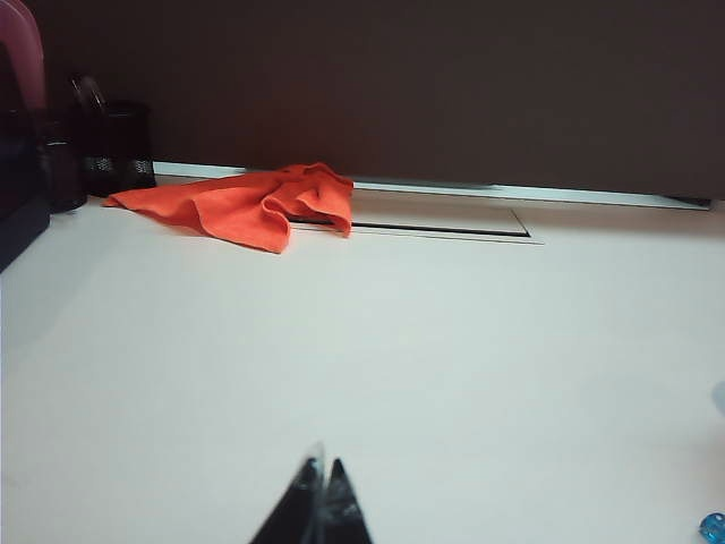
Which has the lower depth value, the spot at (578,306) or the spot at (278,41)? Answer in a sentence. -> It's the spot at (578,306).
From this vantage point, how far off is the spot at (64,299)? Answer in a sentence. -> The depth is 0.423m.
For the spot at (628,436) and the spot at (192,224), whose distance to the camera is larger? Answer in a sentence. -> I think the spot at (192,224).
